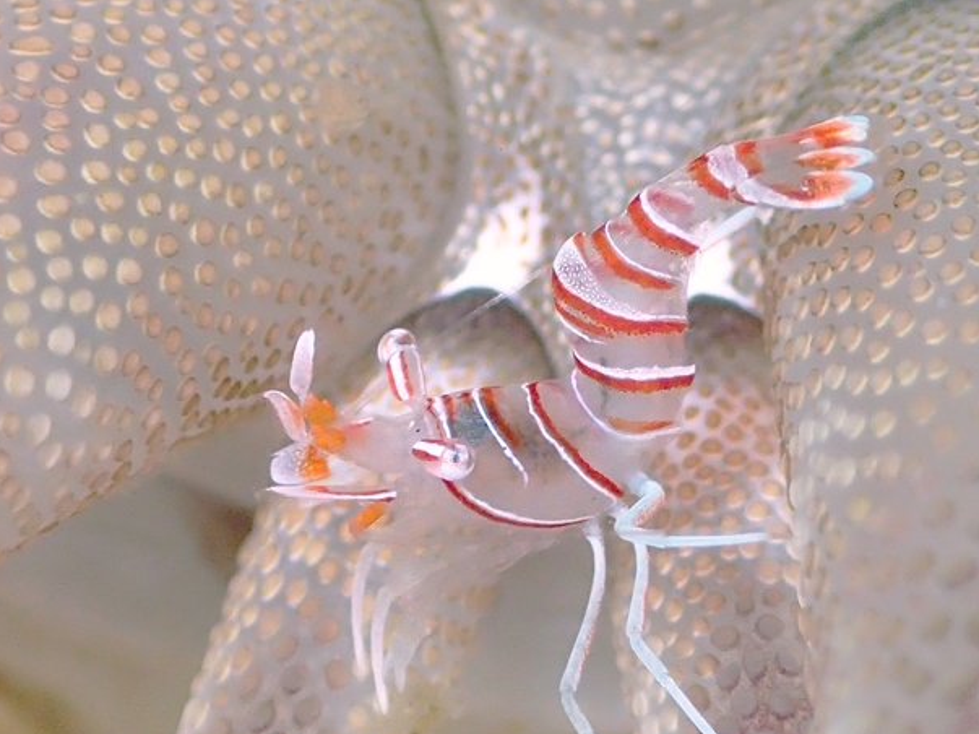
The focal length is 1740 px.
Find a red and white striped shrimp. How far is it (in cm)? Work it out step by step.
Location: (554, 423)
Endpoints: (354, 637), (856, 116)
Span in the image = √((856 − 354)² + (637 − 116)²) = 723 px
Real span ≈ 1.6 cm
Distance from the camera = focal length × real span / span in the image = 1740 × 1.6 / 723 = 3.9 cm
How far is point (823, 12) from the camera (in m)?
0.044
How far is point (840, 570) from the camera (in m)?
0.033
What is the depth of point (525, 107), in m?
0.045
